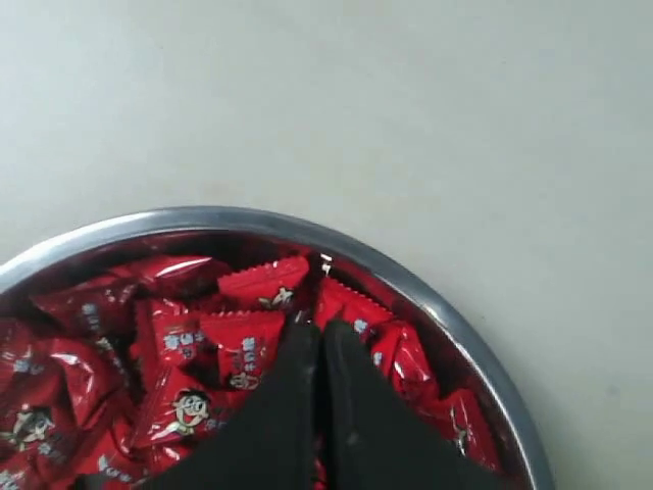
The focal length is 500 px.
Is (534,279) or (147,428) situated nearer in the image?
(147,428)

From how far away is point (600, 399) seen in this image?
0.663 ft

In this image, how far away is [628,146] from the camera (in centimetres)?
21.2

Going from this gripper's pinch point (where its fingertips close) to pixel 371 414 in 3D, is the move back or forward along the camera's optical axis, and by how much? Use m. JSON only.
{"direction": "back", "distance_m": 0.043}

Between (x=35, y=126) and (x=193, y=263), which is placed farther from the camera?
(x=35, y=126)

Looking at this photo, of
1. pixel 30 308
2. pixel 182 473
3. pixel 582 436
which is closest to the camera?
pixel 182 473

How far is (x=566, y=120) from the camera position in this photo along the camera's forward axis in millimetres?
212

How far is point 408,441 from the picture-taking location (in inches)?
2.77

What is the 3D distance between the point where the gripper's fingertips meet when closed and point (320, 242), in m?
0.053

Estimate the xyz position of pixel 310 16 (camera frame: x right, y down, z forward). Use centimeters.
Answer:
(-0.6, -8.6, 21.1)

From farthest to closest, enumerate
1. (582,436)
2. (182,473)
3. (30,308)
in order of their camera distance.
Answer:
(582,436) > (30,308) > (182,473)

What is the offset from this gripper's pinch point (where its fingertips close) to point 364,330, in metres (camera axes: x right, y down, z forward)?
(0.015, 0.007, 0.062)

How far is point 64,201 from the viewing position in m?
0.200

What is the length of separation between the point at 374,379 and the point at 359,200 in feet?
0.400

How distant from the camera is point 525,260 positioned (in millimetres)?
206

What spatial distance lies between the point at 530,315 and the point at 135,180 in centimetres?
16.8

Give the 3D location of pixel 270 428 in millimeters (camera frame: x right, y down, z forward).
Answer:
(-8, 30, 73)

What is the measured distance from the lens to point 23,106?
203 millimetres

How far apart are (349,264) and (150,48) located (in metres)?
0.123

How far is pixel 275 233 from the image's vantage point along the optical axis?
0.547 ft

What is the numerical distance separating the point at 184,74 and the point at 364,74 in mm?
74

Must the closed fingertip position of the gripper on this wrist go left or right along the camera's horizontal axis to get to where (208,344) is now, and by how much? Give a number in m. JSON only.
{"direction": "left", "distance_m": 0.040}

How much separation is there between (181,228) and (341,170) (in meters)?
0.071

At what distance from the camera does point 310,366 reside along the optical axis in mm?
93

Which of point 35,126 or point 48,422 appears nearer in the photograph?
point 48,422

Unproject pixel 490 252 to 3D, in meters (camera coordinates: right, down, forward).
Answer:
(0.067, 0.012, 0.206)

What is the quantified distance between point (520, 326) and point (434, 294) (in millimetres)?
58
